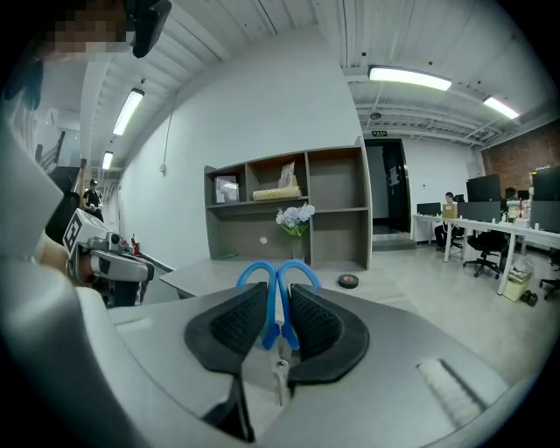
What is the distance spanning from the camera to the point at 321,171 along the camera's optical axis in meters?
0.661

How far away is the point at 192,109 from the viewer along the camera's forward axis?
3.425 ft

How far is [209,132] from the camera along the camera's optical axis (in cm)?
95.0

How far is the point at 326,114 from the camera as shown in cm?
63.0

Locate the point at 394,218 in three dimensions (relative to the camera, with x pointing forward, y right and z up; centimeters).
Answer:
(275.5, 293.4, -0.1)

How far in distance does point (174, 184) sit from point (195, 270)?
1.091 m

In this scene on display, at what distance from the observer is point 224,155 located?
89.8 centimetres

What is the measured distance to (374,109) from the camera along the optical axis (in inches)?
64.52

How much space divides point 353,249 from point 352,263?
0.259 feet

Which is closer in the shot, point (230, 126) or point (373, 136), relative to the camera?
point (230, 126)

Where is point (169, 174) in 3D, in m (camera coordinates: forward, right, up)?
(1.208, -1.253, 0.498)

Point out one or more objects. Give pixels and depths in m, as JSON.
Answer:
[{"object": "scissors", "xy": [278, 278], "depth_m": 0.105}]

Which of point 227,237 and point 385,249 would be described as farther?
point 385,249

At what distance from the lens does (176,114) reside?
3.847 feet

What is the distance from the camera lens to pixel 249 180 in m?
0.677

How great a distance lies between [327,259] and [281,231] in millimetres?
305

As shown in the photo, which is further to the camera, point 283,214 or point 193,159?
point 193,159

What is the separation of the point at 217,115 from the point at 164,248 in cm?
166.5
